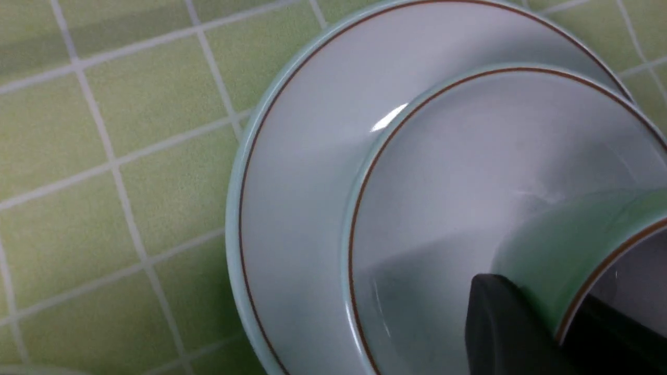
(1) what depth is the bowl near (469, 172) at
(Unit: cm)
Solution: approximately 18.8 centimeters
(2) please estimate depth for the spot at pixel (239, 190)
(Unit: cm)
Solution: approximately 16.7 centimeters
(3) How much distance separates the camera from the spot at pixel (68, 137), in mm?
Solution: approximately 176 millimeters
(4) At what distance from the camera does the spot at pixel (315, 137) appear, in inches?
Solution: approximately 7.0 inches
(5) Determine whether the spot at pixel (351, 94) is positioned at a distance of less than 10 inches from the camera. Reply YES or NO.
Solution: YES
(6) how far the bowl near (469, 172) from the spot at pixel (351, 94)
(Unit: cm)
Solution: approximately 5.6 centimeters
